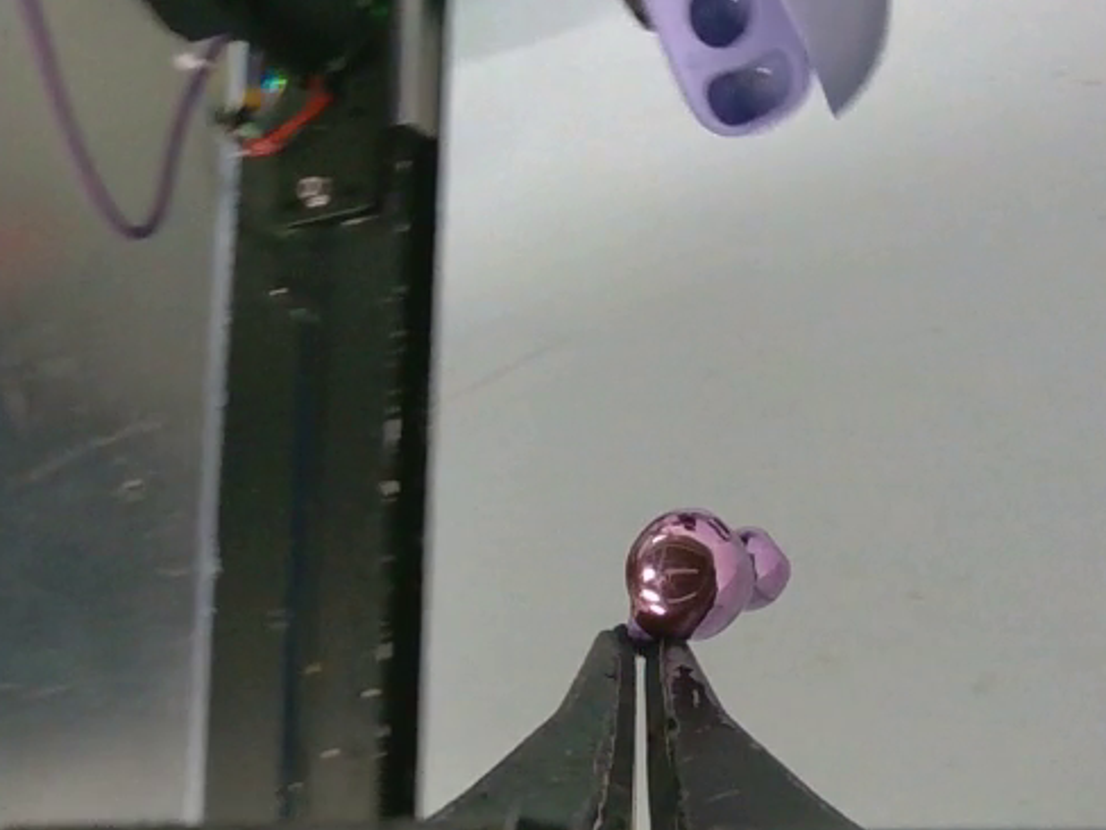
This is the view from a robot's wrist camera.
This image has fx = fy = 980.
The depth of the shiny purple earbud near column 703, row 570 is 13 cm.
